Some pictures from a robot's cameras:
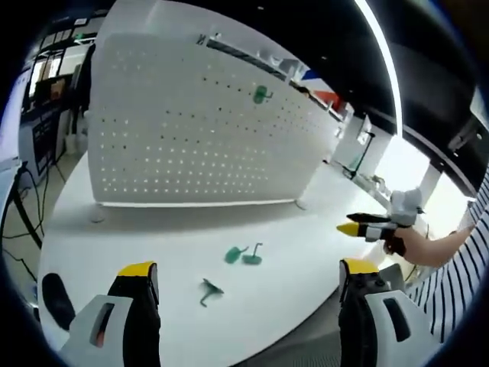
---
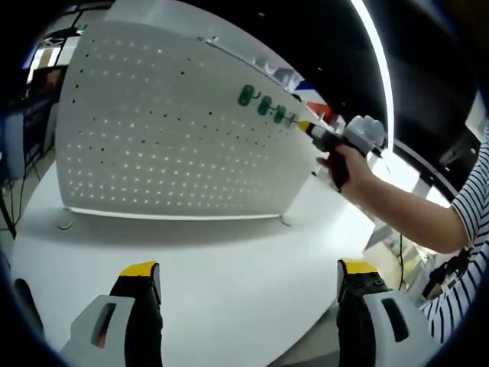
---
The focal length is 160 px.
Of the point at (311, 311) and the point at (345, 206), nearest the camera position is the point at (311, 311).
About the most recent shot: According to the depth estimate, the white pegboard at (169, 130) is 24.6 cm from the camera.
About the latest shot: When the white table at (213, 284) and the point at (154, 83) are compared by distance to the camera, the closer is the point at (154, 83).
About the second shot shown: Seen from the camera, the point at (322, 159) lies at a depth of 30.9 cm.
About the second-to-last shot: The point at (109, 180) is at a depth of 26.0 cm.
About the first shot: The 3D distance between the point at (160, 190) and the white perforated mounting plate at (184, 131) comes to 14.9 cm.
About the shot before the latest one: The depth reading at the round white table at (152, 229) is 30.4 cm.
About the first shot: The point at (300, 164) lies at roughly 54.1 cm from the camera.
